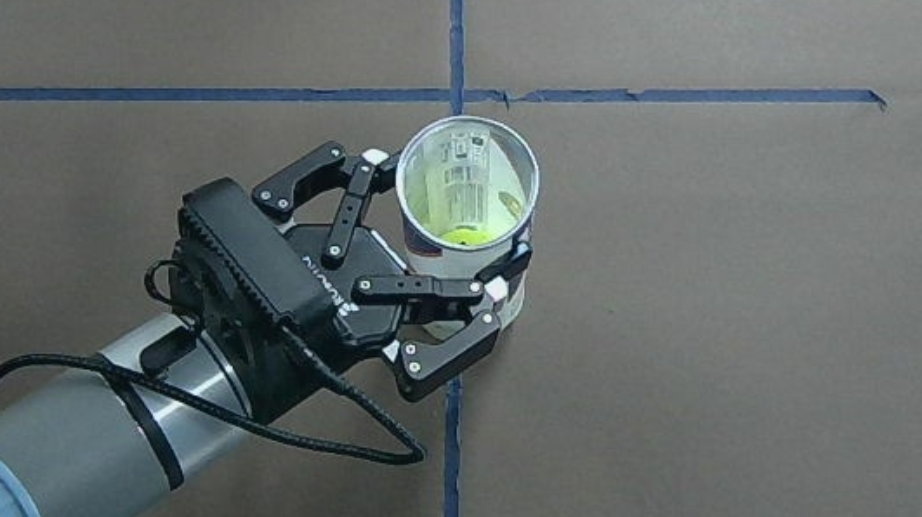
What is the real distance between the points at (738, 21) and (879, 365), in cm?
28.0
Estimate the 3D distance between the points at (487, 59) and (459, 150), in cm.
22.8
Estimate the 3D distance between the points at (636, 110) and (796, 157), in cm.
12.0
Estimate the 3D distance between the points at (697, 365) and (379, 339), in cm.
29.0
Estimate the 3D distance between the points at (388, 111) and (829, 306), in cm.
34.4
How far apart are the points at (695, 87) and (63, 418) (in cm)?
53.4
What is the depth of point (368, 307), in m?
0.621
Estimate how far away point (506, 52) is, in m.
0.911
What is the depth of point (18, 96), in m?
0.893
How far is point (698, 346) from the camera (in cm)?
82.8
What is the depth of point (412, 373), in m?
0.604
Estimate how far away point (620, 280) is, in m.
0.849
